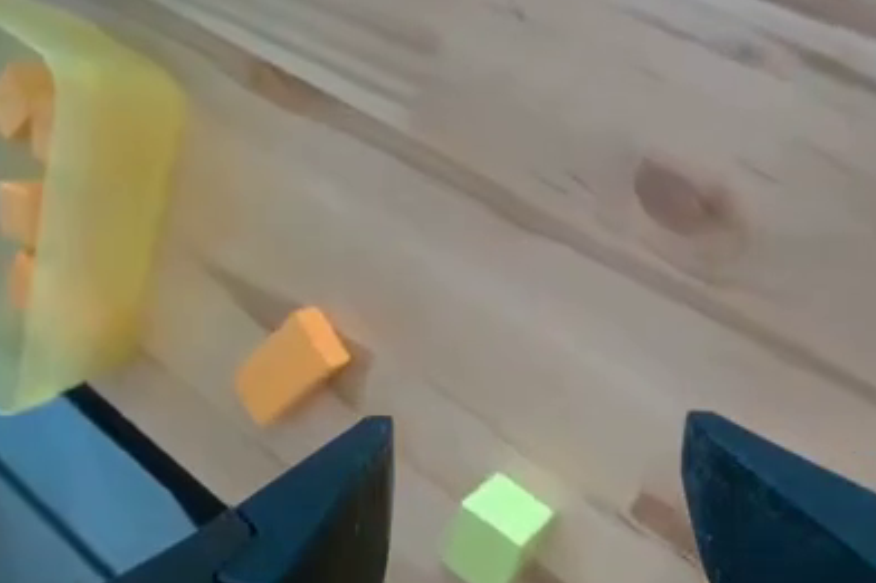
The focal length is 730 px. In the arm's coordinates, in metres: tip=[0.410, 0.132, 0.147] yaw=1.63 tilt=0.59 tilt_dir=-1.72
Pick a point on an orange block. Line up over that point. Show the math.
Orange block: pixel (300, 354)
Where the gripper would land: (770, 281)
Error right in the image: about -0.190 m
Error up in the image: about -0.049 m
Image right, in the arm's axes = (cos(yaw), sin(yaw)) = (cos(1.63), sin(1.63)) = (-0.059, 0.998)
Image up, in the arm's axes = (-sin(yaw), cos(yaw)) = (-0.998, -0.059)
Move = error right * image right + error up * image up = -0.190 * (-0.059, 0.998) + (-0.049) * (-0.998, -0.059) = (0.060, -0.187) m
Target = tip + move = (0.410, 0.132) + (0.060, -0.187) = (0.470, -0.055) m
Length of the move = sqrt(0.060^2 + (-0.187)^2) = 0.196 m
Already lined up (within 0.02 m)? 0.196 >= 0.02, so no
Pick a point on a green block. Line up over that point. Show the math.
Green block: pixel (499, 521)
Where the gripper would land: (770, 281)
Error right in the image: about -0.082 m
Error up in the image: about -0.095 m
Image right, in the arm's axes = (cos(yaw), sin(yaw)) = (cos(1.63), sin(1.63)) = (-0.059, 0.998)
Image up, in the arm's axes = (-sin(yaw), cos(yaw)) = (-0.998, -0.059)
Move = error right * image right + error up * image up = -0.082 * (-0.059, 0.998) + (-0.095) * (-0.998, -0.059) = (0.100, -0.076) m
Target = tip + move = (0.410, 0.132) + (0.100, -0.076) = (0.510, 0.056) m
Length of the move = sqrt(0.100^2 + (-0.076)^2) = 0.126 m
Already lined up (within 0.02 m)? 0.126 >= 0.02, so no
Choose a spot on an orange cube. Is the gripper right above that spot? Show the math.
Orange cube: pixel (23, 85)
Where the gripper would land: (770, 281)
Error right in the image: about -0.356 m
Error up in the image: about 0.072 m
Image right, in the arm's axes = (cos(yaw), sin(yaw)) = (cos(1.63), sin(1.63)) = (-0.059, 0.998)
Image up, in the arm's axes = (-sin(yaw), cos(yaw)) = (-0.998, -0.059)
Move = error right * image right + error up * image up = -0.356 * (-0.059, 0.998) + 0.072 * (-0.998, -0.059) = (-0.051, -0.360) m
Target = tip + move = (0.410, 0.132) + (-0.051, -0.360) = (0.359, -0.228) m
Length of the move = sqrt((-0.051)^2 + (-0.360)^2) = 0.364 m
Lined up (within 0.02 m)? 0.364 >= 0.02, so no
